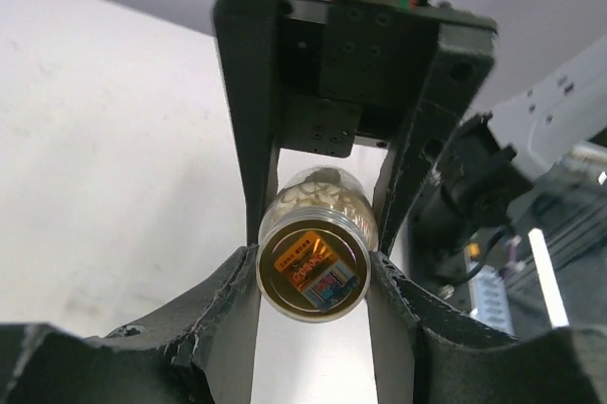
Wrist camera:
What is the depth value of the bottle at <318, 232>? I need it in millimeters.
Roughly 133 millimeters.
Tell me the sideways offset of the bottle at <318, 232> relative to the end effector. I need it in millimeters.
Roughly 1 millimeter right.
